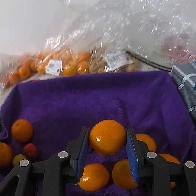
[INFO] range to the oranges at column 94, row 176 (millimeters): 115
[INFO] the orange at column 107, row 136 real width (millimeters): 32
